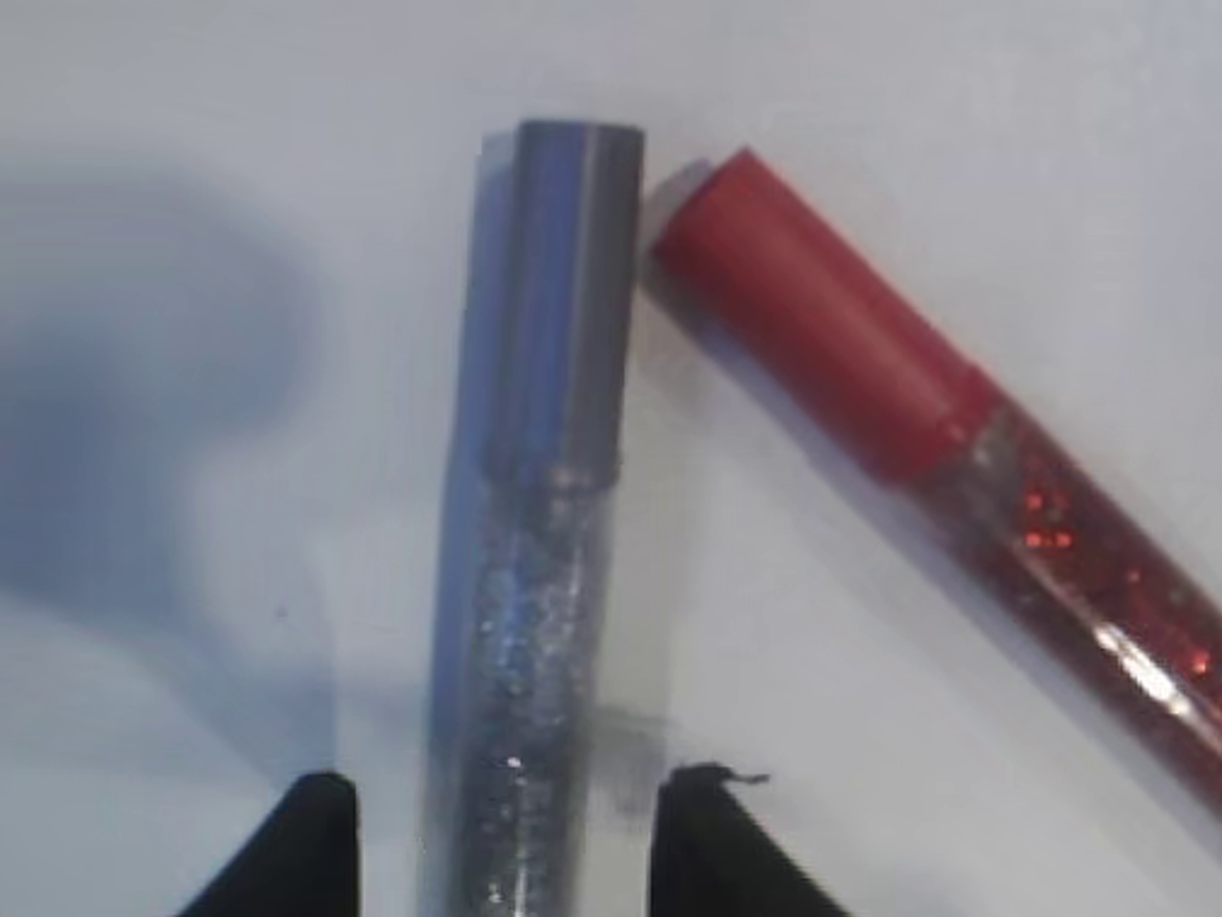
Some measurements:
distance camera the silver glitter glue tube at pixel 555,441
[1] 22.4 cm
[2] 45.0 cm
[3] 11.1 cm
[3]

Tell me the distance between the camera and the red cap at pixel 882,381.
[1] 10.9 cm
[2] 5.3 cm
[1]

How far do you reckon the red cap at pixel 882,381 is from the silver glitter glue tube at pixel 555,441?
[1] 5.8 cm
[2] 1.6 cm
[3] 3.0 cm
[3]

